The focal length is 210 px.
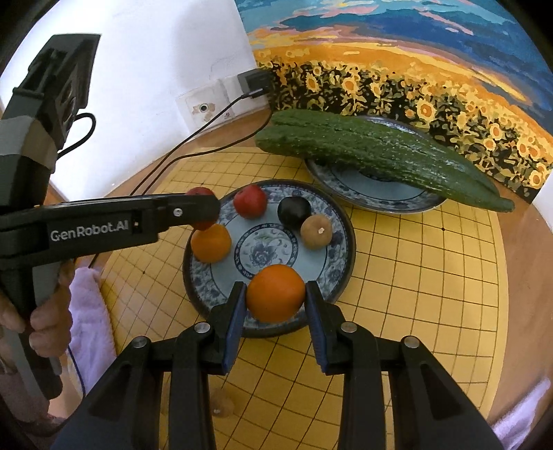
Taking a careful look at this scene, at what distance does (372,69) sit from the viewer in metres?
0.191

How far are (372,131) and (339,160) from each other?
49 mm

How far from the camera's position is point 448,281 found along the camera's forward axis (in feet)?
0.428

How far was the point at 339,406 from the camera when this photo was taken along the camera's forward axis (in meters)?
0.104

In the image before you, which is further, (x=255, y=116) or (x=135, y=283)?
(x=255, y=116)

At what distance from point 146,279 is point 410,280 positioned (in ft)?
0.836

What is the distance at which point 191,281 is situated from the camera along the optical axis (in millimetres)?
169

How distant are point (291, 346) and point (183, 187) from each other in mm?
242

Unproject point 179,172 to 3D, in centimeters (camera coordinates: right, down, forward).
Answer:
(-15.0, -9.2, 29.6)

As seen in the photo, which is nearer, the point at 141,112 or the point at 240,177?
the point at 240,177

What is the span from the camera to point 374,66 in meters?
0.186

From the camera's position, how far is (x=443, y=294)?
126 millimetres

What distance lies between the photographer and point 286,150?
19.9 centimetres

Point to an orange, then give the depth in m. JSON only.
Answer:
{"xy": [275, 293], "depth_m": 0.104}

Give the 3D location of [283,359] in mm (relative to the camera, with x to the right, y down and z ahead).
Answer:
(4, 91, 132)

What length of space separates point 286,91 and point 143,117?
0.261m

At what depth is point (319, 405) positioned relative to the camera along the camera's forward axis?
4.23 inches
